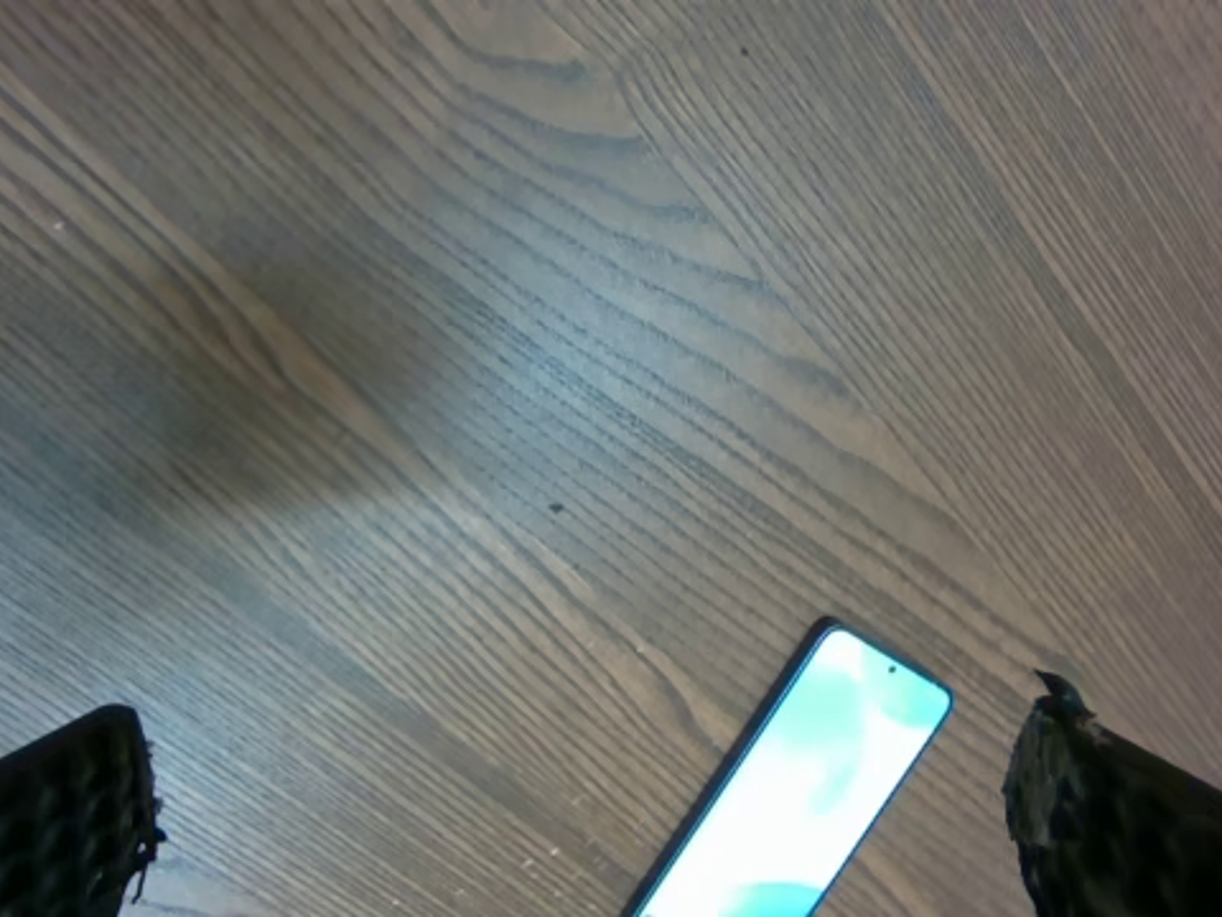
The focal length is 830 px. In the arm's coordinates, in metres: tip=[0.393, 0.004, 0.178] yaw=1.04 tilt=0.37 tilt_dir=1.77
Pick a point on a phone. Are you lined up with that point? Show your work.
Phone: pixel (841, 729)
Going straight down, the gripper lands at: (397, 445)
Error right in the image ≈ 0.172 m
Error up in the image ≈ -0.124 m
Image right, in the arm's axes = (cos(yaw), sin(yaw)) = (cos(1.04), sin(1.04)) = (0.506, 0.862)
Image up, in the arm's axes = (-sin(yaw), cos(yaw)) = (-0.862, 0.506)
Move = error right · image right + error up · image up = 0.172 · (0.506, 0.862) + (-0.124) · (-0.862, 0.506) = (0.194, 0.086) m
New position = tip + move = (0.393, 0.004) + (0.194, 0.086) = (0.587, 0.090) m
Length of the move = √(0.194² + 0.086²) = 0.212 m
Lined up (within 0.02 m)? 0.212 ≥ 0.02, so no
